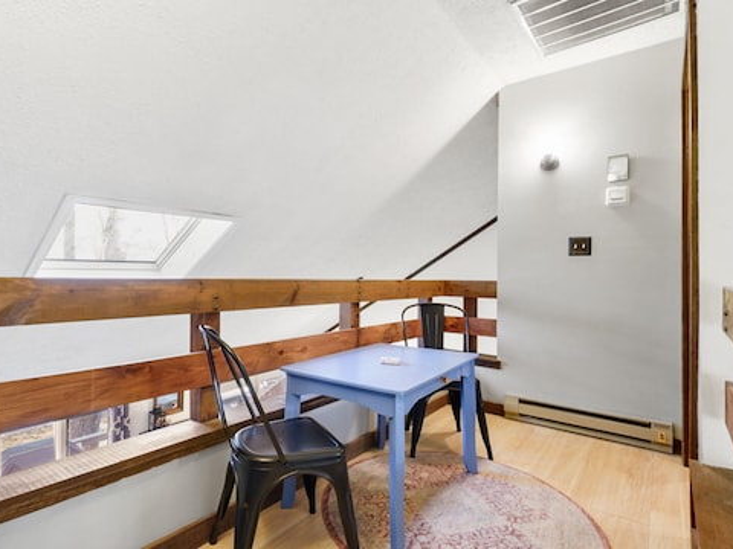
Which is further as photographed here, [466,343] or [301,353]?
[466,343]

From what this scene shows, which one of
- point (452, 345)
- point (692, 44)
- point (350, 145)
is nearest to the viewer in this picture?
point (692, 44)

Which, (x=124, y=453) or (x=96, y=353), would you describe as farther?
(x=96, y=353)

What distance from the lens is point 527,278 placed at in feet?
10.4

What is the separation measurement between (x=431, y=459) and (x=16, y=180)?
8.09 feet

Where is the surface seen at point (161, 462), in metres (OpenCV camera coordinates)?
(-0.69, 0.63, 1.45)

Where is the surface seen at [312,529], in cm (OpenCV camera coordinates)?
(-21, 97, 170)

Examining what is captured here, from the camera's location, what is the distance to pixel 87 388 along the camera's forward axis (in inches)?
51.1

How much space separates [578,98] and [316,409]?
2517mm

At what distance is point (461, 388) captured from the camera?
2.22 metres

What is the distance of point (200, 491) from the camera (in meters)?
1.59

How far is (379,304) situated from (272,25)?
424 centimetres

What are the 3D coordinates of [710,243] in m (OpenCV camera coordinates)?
(1.11, -0.10, 1.60)

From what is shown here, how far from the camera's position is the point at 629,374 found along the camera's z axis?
2846 millimetres

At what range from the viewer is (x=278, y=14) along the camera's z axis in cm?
202

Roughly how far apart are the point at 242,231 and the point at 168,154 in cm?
96

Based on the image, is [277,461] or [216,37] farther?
[216,37]

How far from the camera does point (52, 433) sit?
220 inches

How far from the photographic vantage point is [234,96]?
7.39 ft

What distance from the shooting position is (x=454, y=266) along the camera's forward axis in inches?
230

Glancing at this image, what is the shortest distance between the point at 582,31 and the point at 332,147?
5.24 feet

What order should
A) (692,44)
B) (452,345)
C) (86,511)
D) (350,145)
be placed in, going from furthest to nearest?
(452,345) → (350,145) → (692,44) → (86,511)

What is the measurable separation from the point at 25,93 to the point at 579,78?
10.0 feet
